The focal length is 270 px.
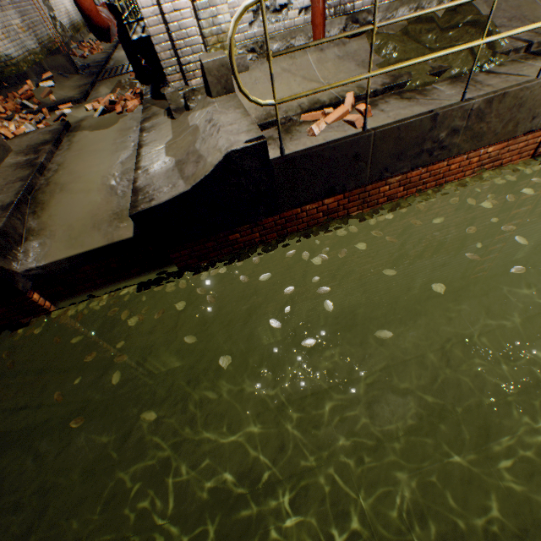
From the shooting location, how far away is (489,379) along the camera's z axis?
227 inches

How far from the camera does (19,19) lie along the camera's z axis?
24.7ft

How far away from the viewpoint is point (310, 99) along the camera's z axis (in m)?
3.71

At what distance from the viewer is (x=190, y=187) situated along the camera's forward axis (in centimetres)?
297

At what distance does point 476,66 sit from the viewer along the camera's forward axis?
12.0 feet

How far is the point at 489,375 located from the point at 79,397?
8.72 meters

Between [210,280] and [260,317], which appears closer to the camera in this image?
[210,280]

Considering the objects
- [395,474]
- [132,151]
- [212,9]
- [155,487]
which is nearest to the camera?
[212,9]

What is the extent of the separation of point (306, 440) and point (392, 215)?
15.6ft

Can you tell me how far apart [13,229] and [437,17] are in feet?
22.2

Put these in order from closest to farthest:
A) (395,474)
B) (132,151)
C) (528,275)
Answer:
(132,151), (395,474), (528,275)

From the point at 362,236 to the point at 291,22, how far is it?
337 centimetres

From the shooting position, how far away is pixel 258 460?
553 cm

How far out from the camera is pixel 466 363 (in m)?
5.98

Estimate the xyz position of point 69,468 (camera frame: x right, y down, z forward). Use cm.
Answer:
(-427, 422, 576)

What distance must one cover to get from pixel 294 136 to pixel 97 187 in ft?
9.50

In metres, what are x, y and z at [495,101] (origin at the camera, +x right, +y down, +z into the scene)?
(2.71, -2.04, 3.25)

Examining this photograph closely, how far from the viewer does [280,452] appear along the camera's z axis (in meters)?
5.55

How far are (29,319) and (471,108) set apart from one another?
6392 mm

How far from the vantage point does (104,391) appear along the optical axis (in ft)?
19.1

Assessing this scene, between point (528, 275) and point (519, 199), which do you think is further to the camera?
point (528, 275)

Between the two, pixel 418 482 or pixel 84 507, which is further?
pixel 84 507

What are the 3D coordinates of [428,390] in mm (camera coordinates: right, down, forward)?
(3383, 2567, 5805)
